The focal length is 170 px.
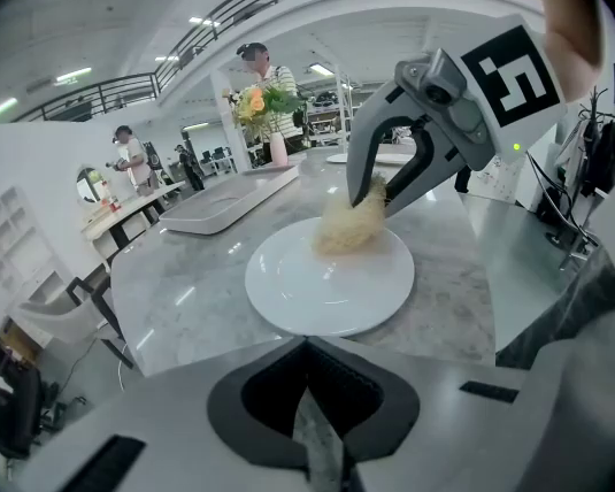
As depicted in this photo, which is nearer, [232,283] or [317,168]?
[232,283]

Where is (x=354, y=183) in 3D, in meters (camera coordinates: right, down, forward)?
(0.042, -0.056, 0.149)

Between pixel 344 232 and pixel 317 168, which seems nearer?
pixel 344 232

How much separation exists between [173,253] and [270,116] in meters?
0.525

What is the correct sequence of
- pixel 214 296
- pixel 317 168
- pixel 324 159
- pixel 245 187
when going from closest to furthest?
1. pixel 214 296
2. pixel 245 187
3. pixel 317 168
4. pixel 324 159

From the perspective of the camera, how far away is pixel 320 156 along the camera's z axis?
66.5 centimetres

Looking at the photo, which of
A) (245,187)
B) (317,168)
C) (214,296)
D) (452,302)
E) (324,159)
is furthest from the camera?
(324,159)

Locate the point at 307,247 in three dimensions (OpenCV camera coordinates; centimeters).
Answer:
(0.0, 0.2, 18.5)

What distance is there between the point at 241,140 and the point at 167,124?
222.8cm

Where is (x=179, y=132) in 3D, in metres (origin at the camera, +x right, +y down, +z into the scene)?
(-3.072, -2.796, 3.205)

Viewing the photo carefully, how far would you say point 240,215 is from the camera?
0.941 ft

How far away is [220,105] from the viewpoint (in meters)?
2.613

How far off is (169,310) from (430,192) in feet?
1.373

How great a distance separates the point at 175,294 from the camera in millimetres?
160

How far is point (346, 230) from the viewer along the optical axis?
0.148 m

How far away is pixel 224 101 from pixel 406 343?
13.560 ft

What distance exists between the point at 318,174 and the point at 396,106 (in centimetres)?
35.1

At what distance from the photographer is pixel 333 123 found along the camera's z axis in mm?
2349

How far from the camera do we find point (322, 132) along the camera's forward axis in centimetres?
249.7

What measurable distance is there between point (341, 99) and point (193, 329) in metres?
2.853

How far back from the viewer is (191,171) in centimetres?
320.4

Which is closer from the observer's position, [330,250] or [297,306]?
[297,306]

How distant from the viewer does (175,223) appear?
0.906ft
